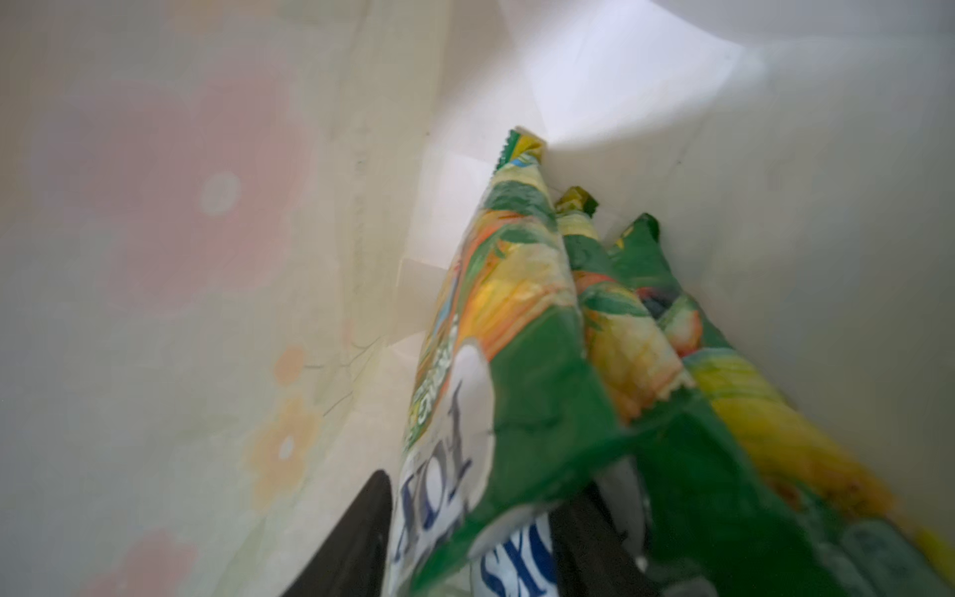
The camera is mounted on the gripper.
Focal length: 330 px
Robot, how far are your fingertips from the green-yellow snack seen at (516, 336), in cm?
4.9 cm
